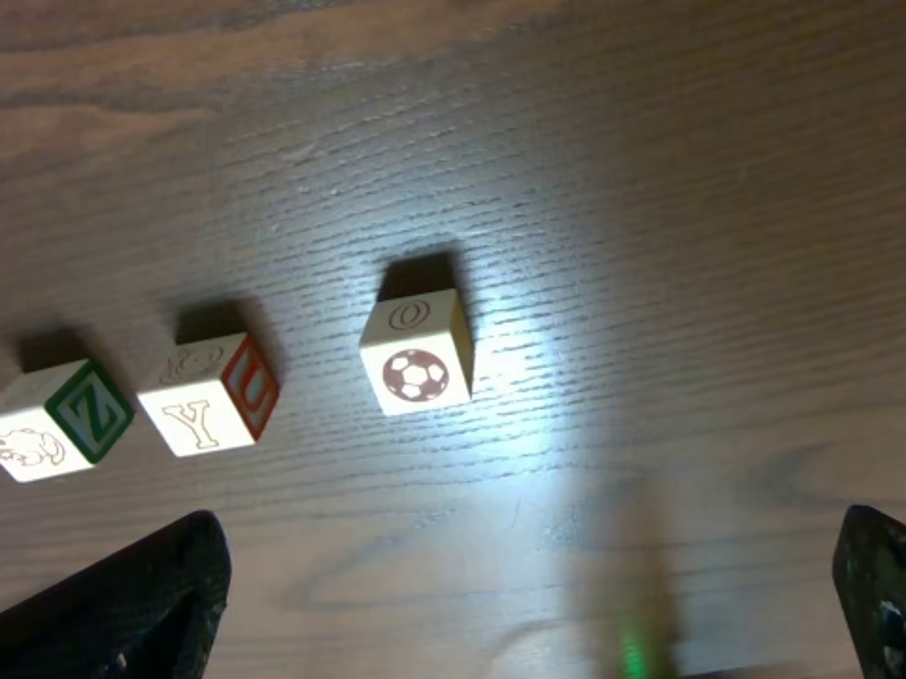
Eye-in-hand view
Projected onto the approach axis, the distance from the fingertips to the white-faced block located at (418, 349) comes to 10.2 cm.
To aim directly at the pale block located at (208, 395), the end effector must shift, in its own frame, down.
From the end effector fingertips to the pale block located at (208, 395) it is 14.8 cm.
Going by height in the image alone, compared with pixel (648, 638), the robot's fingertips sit higher.
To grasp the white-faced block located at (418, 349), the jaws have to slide left.
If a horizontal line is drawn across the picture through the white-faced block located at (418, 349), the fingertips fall below it.
